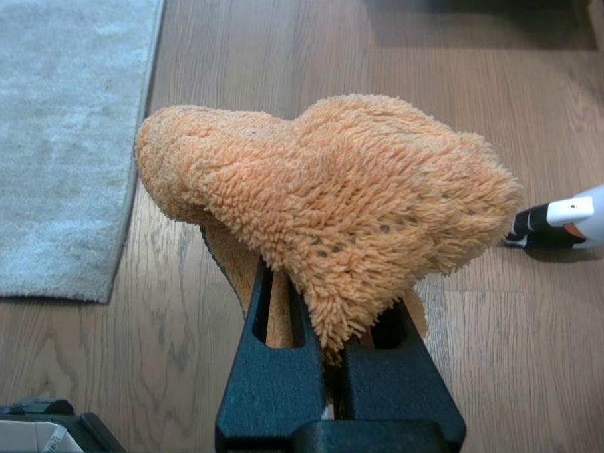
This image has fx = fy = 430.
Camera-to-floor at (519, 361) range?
66.9 cm.

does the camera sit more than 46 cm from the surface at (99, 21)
Yes.

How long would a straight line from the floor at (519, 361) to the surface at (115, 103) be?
82.8 cm.

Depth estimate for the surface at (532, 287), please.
71.1 cm.

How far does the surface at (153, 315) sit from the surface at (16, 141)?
42.4 cm.

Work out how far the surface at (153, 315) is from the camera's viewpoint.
66.3 cm.

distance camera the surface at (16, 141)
74.6 cm.

